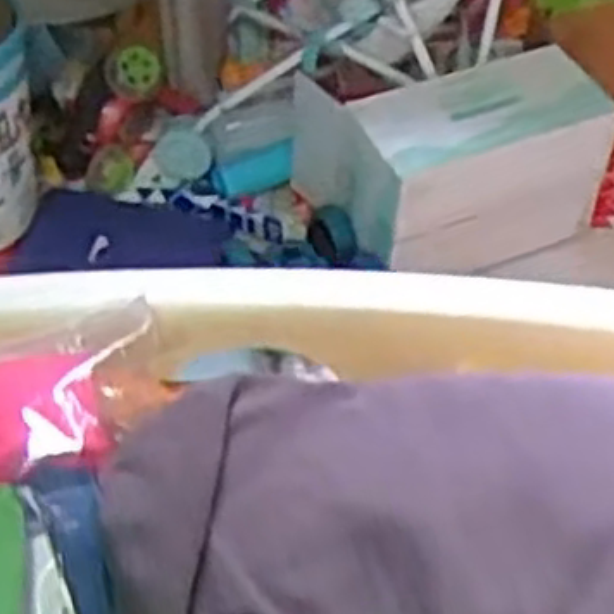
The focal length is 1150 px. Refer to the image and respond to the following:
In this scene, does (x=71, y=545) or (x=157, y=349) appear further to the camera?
(x=157, y=349)

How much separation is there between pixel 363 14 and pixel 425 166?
22.4 centimetres

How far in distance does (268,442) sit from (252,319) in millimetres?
94

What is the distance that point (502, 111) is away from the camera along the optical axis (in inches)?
51.18

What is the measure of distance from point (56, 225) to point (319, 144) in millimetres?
334

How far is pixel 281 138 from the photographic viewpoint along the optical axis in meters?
1.529

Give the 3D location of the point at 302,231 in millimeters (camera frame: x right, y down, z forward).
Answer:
(-6, -93, 1434)

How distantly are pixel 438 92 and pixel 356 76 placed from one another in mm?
223

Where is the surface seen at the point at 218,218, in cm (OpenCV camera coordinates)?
(-11.0, -11.0, 142.4)

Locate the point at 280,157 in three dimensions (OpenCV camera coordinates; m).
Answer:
(-0.035, -0.193, 1.501)

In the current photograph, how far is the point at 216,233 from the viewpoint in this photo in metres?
1.390

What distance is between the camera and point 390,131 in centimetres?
124.9

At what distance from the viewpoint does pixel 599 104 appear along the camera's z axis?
4.382ft

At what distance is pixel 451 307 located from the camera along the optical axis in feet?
1.979

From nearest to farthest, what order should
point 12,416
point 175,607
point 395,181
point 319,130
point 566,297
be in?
point 175,607 < point 12,416 < point 566,297 < point 395,181 < point 319,130

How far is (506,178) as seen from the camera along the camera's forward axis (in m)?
1.298

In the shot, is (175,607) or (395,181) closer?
(175,607)

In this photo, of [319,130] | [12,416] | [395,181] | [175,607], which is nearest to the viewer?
[175,607]

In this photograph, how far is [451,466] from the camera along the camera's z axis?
0.518 m

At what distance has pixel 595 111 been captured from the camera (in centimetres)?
132.3

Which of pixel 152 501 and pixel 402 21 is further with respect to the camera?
pixel 402 21

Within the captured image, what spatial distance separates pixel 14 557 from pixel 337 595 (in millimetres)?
131

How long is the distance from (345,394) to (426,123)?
0.747 meters
